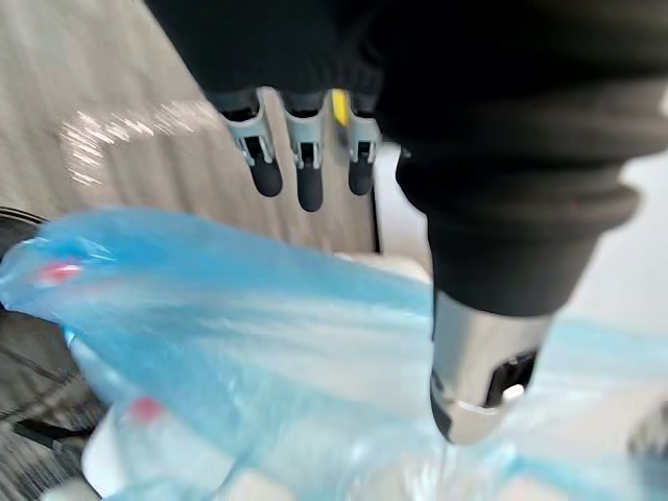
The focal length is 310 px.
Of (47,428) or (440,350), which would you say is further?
(47,428)

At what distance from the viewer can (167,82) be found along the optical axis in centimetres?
65.5

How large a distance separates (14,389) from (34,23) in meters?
0.553

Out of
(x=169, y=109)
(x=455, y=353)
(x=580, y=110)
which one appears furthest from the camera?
(x=169, y=109)

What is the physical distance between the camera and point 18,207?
1.522 ft

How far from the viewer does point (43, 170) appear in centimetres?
48.9

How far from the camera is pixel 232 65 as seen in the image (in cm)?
6.6

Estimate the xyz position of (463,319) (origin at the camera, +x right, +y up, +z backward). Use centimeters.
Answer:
(2.4, -1.2, -6.3)

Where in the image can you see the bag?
[239, 313]

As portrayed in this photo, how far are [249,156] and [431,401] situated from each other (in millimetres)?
136

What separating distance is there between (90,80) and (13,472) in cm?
63.9

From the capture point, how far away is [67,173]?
51.5 centimetres

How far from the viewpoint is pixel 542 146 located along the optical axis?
1.65 inches

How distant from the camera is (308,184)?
168 millimetres

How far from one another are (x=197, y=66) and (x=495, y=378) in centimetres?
9.5

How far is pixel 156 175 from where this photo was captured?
25.42 inches

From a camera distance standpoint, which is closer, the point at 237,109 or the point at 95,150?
the point at 237,109

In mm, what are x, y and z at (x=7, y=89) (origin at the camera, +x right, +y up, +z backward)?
(-487, 245, -445)
